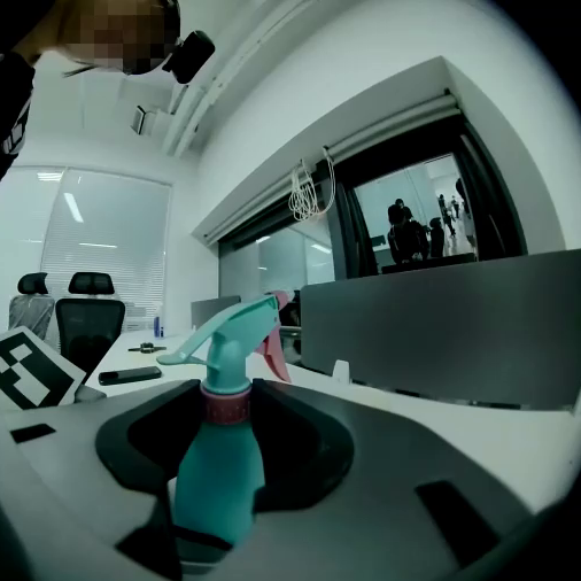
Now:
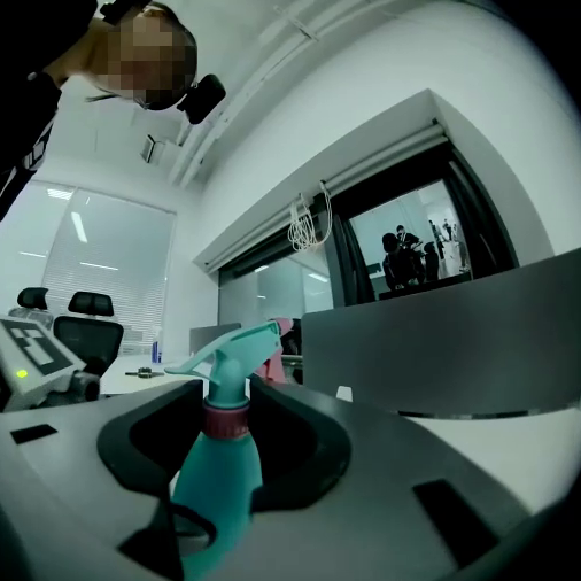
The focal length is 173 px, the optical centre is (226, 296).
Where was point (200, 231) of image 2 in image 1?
[198, 202]
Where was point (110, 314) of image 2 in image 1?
[111, 292]
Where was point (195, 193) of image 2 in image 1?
[191, 163]
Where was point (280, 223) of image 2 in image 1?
[281, 191]
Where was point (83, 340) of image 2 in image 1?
[86, 320]
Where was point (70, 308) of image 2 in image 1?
[71, 289]
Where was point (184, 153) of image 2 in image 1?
[177, 121]
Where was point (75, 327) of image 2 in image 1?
[77, 308]
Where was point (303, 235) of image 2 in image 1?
[305, 204]
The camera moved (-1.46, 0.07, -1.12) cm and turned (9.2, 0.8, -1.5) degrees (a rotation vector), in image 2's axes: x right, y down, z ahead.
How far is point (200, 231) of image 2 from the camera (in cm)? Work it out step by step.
In image 1: (198, 202)
Lens distortion: too large to triangulate
Depth by eye ~ 180.7 cm
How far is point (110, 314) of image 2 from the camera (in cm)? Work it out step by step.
In image 1: (111, 292)
Lens distortion: too large to triangulate
Depth by eye ~ 120.9 cm
